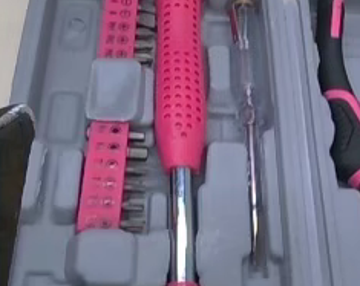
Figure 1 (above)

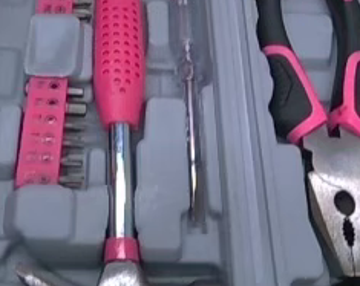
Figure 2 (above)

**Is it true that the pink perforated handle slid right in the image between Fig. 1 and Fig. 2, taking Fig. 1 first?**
No

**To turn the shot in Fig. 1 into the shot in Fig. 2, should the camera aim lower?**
Yes

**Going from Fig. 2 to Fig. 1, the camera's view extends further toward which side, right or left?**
Left

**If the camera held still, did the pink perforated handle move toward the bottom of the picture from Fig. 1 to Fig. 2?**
No

